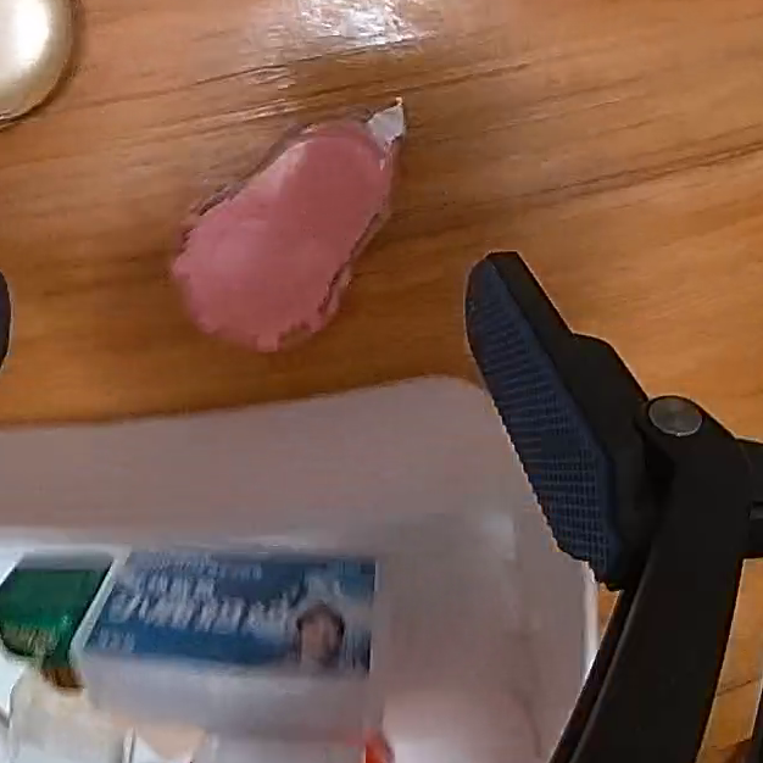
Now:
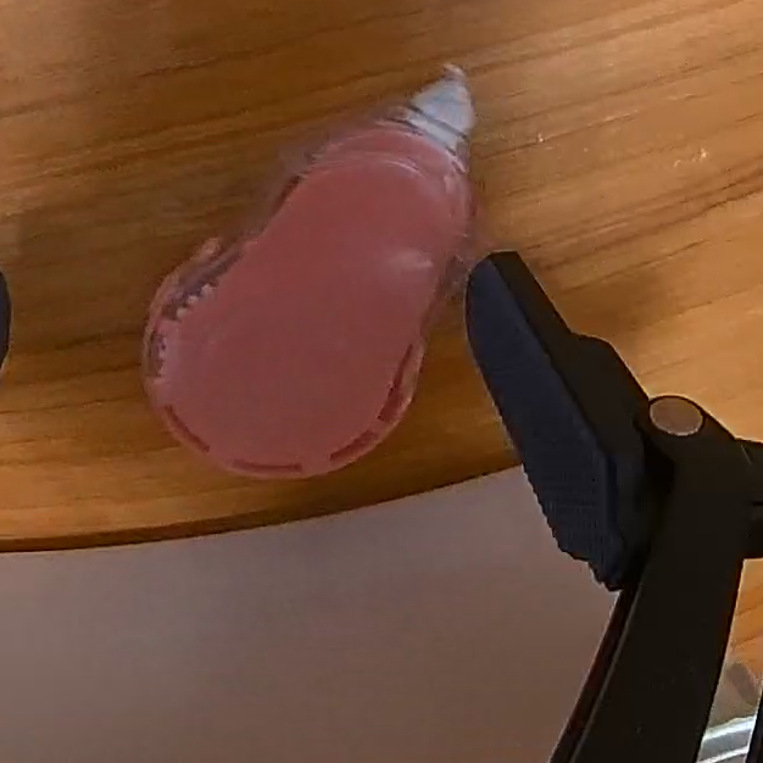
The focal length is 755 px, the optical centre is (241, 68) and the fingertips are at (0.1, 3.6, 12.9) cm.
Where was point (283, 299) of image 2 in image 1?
[261, 221]
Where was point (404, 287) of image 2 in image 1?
[340, 226]
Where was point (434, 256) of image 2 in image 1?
[363, 210]
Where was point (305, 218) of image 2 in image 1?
[278, 178]
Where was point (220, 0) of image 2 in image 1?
[245, 42]
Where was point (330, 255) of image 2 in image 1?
[292, 202]
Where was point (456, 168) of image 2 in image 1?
[387, 155]
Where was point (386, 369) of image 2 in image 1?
[325, 282]
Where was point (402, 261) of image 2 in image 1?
[341, 210]
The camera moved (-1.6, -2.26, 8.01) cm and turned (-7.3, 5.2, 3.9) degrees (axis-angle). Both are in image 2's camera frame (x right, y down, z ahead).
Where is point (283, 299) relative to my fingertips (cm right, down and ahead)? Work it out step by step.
In image 1: (261, 221)
Lens distortion: small
With the camera's turn undone = (261, 221) rotated by (7.3, -5.2, -3.9) degrees = (200, 124)
Parallax in y = 124 − 299 = -175 px
Pixels from centre = 124 − 68 = 56 px
Depth = (focal length × move down − pixels from centre × move ahead) ÷ parallax = (755 × (-2.26) − 56 × 8.01) ÷ (-175) = (-1706.3 − 448.56) ÷ (-175) = -2154.86 ÷ (-175) = 12.3 cm
Right of the camera = (x − centre x) × depth ÷ focal length = (283 − 241) × 12.3 ÷ 755 = 0.7 cm
Down from the camera = (y − centre y) × depth ÷ focal length = (299 − 68) × 12.3 ÷ 755 = 3.8 cm
From the fingertips = (right, down, depth) − fingertips = (0.7, 3.8, 12.3) − (0.1, 3.6, 12.9) = (0.6, 0.2, -0.6) cm
Between the fingers? yes
